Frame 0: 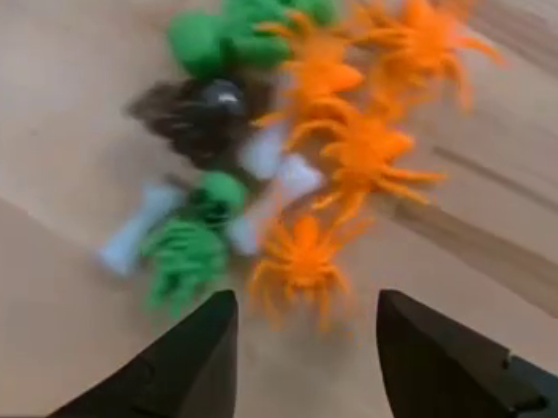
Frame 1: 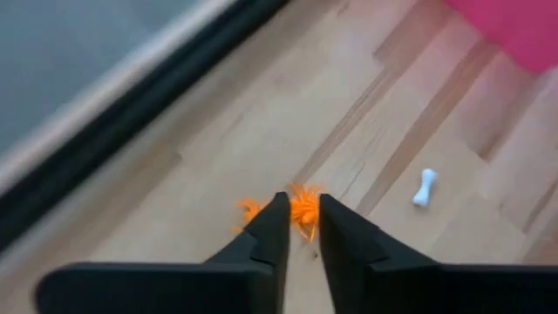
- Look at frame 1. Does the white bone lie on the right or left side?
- right
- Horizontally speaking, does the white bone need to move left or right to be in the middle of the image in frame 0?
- right
